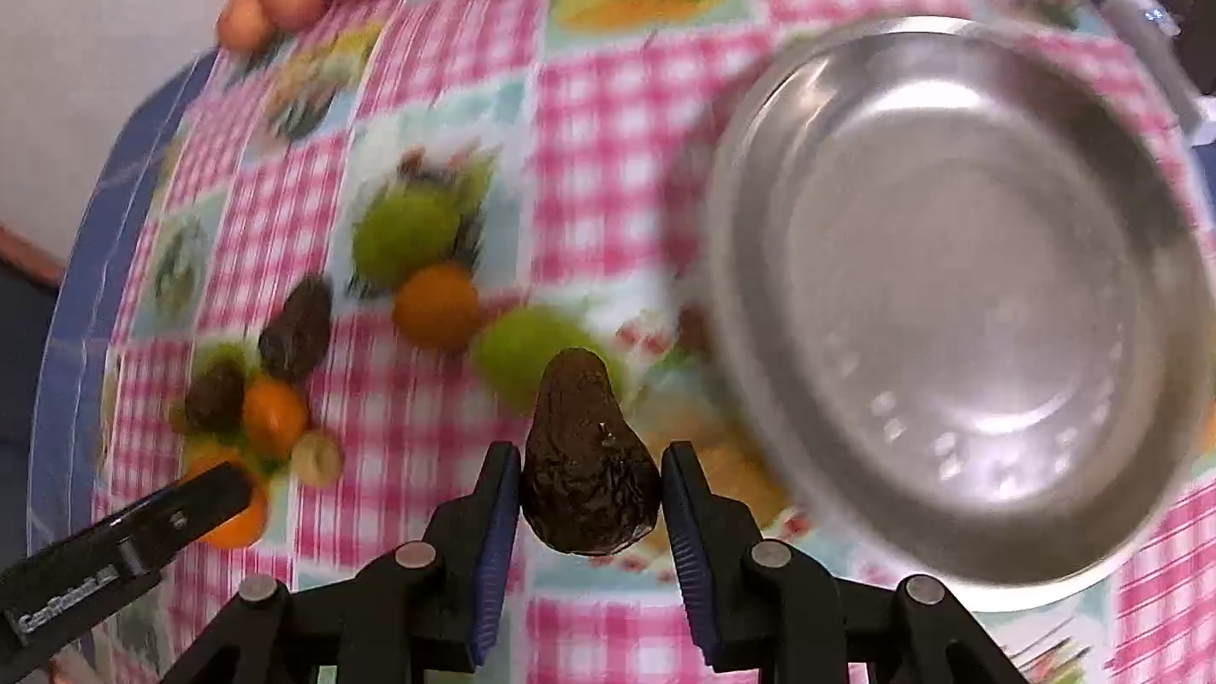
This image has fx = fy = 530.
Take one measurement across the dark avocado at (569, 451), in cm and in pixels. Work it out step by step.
Actual size ≈ 4.6 cm
Endpoints: (537, 392), (624, 550)
Size in pixels = √((624 - 537)² + (550 - 392)²) = 180 px
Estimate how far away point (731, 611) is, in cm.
6.8
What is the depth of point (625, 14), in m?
0.257
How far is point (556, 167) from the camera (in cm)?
23.7
